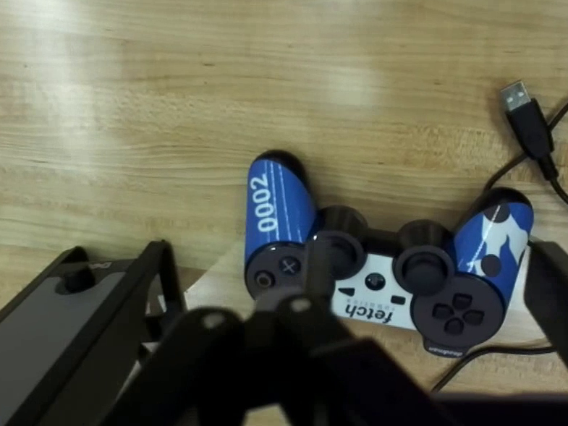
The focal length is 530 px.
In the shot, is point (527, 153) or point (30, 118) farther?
point (30, 118)

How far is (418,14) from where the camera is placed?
26.9 cm

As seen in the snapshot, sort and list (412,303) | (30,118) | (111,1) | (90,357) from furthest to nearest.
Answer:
(30,118) > (111,1) > (412,303) > (90,357)

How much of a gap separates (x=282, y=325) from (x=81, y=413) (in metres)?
0.16

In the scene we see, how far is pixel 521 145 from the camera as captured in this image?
0.877 feet

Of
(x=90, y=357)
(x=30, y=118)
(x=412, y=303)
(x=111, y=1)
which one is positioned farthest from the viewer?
(x=30, y=118)

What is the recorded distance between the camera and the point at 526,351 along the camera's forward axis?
31.3cm

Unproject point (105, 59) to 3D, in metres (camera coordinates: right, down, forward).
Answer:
(-0.098, -0.085, 0.308)

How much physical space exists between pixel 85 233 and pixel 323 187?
153mm

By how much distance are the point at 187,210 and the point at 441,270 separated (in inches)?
6.24

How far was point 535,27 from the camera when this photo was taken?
26.1cm

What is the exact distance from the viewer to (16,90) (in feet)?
1.06

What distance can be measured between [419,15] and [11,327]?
0.826ft

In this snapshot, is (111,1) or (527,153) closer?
(527,153)

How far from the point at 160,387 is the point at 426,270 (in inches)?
6.94

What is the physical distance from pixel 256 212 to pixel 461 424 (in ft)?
0.68

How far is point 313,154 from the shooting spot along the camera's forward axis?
0.30 m

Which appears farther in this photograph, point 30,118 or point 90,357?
point 30,118

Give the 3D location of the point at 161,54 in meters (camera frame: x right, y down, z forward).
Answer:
(-0.066, -0.087, 0.301)

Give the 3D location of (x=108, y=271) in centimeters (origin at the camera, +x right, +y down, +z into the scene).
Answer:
(-9.6, 3.2, 30.3)

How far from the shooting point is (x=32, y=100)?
0.32m

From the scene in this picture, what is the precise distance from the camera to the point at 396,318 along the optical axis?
0.28m

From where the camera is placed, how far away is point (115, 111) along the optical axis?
0.32m
